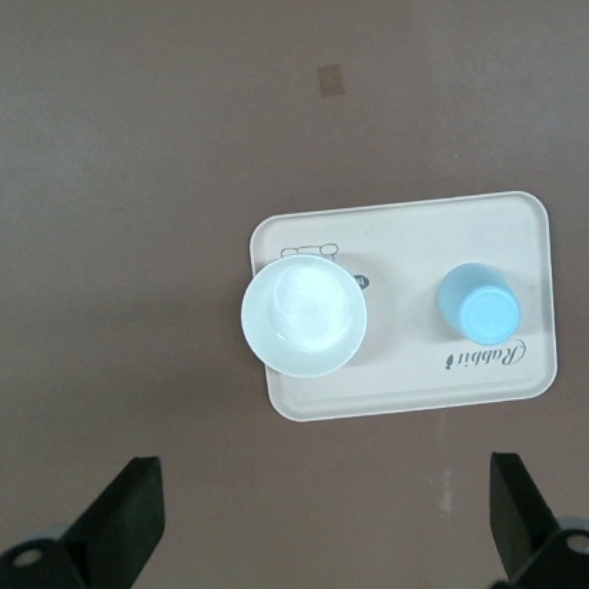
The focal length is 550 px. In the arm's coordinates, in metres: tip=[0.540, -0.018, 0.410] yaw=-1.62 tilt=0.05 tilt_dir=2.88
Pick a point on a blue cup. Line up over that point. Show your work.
Blue cup: at (481, 305)
Where the gripper would land: (358, 260)
Error right in the image ≈ 0.111 m
Error up in the image ≈ -0.032 m
Image right, in the arm's axes = (cos(yaw), sin(yaw)) = (cos(-1.62), sin(-1.62)) = (-0.049, -0.999)
Image up, in the arm's axes = (-sin(yaw), cos(yaw)) = (0.999, -0.049)
Move = error right × image right + error up × image up = 0.111 × (-0.049, -0.999) + (-0.032) × (0.999, -0.049) = (-0.037, -0.109) m
New position = tip + move = (0.540, -0.018) + (-0.037, -0.109) = (0.503, -0.127) m
Distance to move = √((-0.037)² + (-0.109)²) = 0.115 m
Already lined up (within 0.02 m)? 0.115 ≥ 0.02, so no
